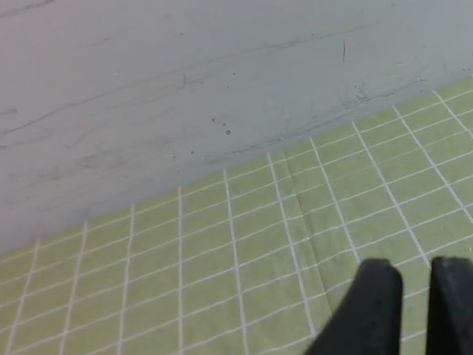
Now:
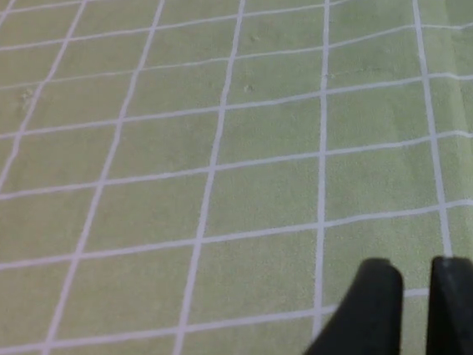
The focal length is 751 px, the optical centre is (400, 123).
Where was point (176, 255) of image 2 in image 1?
out of view
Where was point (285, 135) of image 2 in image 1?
out of view
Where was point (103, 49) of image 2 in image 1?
out of view
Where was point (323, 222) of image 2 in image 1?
out of view
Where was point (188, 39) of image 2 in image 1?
out of view
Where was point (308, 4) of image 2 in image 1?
out of view
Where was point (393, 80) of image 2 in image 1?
out of view
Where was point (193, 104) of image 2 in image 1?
out of view
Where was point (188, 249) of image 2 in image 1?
out of view
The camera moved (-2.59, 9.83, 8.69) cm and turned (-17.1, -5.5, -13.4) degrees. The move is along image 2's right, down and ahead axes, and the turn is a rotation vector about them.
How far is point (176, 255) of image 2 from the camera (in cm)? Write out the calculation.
Same point in image 1: out of view, so can't triangulate
Depth ≈ 28.9 cm
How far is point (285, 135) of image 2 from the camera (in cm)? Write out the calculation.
Same point in image 1: out of view, so can't triangulate
Depth ≈ 33.2 cm
